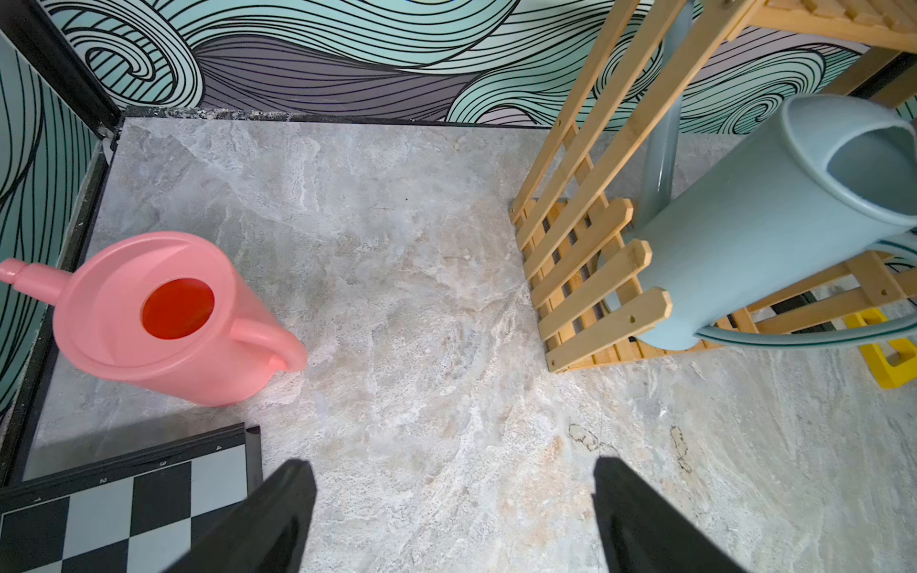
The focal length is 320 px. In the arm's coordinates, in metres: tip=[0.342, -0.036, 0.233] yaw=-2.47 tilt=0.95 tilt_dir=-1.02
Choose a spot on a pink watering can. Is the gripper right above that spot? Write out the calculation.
Pink watering can: pixel (163, 316)
Spot straight below the gripper: (413, 468)
Offset right in the picture ≈ -0.175 m
Offset up in the picture ≈ 0.084 m
Picture right, in the arm's axes = (cos(yaw), sin(yaw)) = (cos(-2.47), sin(-2.47)) = (-0.783, -0.622)
Picture up, in the arm's axes = (-sin(yaw), cos(yaw)) = (0.622, -0.783)
Move = offset right · picture right + offset up · picture up = -0.175 · (-0.783, -0.622) + 0.084 · (0.622, -0.783) = (0.189, 0.043) m
Goal = tip + move = (0.342, -0.036) + (0.189, 0.043) = (0.531, 0.007) m
Distance to move = √(0.189² + 0.043²) = 0.194 m
Lined up (within 0.02 m)? 0.194 ≥ 0.02, so no
